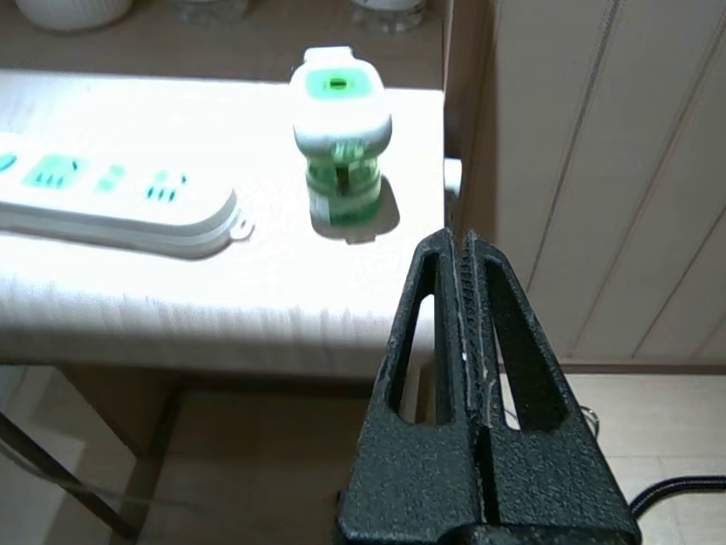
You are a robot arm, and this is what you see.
### i need the depth for the power strip at x=83, y=192
Report lengths in centimeters.
30.8

### Where along the depth axis is pixel x=70, y=532, counting from the camera? Report lengths in centimeters.
90.4

### Say the depth of pixel x=133, y=61. Report lengths in centimeters.
46.2

### Judge whether pixel x=409, y=162 lies more than 90 cm away from the camera. True or false?
False.

